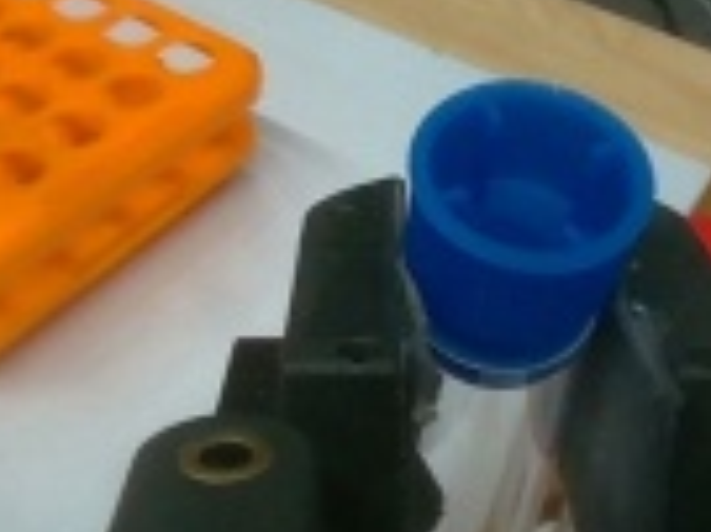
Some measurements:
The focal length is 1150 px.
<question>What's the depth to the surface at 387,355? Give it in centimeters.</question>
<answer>6.6 centimeters.</answer>
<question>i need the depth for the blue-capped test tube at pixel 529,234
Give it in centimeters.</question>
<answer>7.6 centimeters.</answer>
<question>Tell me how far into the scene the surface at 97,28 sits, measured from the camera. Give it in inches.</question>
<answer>13.8 inches.</answer>
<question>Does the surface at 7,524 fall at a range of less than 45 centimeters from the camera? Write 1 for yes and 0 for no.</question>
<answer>1</answer>
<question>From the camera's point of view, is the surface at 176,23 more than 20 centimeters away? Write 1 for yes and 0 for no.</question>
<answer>1</answer>
